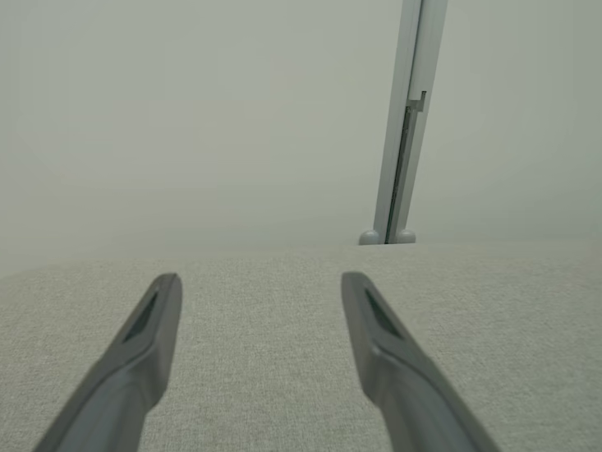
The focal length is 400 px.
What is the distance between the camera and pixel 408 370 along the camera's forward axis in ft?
0.247

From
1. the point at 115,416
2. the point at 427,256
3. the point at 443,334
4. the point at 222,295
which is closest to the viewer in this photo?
the point at 115,416

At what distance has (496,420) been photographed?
0.811ft

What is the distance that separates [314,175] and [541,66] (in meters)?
0.439

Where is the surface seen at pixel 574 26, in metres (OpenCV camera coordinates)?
(0.469, -0.341, 0.726)

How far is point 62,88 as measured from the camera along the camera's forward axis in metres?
0.654

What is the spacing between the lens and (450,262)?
17.60 inches

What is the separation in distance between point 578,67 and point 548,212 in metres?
0.280

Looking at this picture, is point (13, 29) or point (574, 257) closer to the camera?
point (574, 257)

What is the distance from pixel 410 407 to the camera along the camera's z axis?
0.069 metres

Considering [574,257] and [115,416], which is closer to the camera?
[115,416]

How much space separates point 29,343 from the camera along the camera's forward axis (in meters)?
0.305

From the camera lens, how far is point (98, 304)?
0.358m

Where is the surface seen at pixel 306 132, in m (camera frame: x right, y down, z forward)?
(0.011, -0.168, 0.743)

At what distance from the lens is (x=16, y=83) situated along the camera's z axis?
0.639m

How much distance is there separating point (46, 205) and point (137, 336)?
785 mm

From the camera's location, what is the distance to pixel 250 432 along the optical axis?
0.232m

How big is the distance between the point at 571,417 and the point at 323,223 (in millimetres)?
594

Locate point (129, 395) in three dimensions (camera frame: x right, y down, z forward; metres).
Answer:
(-0.031, 0.031, 0.069)

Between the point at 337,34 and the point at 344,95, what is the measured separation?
0.323 ft

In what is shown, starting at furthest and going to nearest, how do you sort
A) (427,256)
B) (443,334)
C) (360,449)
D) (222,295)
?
(427,256) > (222,295) > (443,334) > (360,449)

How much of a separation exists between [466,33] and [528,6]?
0.351 ft
